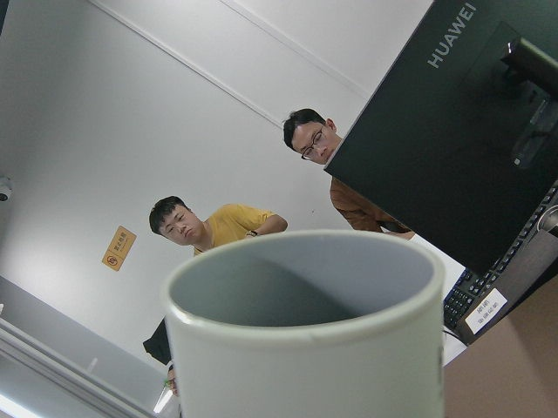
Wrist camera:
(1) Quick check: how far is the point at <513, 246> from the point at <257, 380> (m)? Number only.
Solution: 0.859
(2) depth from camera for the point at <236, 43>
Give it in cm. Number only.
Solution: 233.7
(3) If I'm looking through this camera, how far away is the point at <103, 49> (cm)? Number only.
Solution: 244.2
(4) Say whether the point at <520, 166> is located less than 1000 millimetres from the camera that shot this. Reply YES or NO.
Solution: YES
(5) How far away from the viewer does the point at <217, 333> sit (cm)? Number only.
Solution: 9.2
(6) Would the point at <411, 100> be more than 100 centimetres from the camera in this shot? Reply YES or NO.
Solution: NO
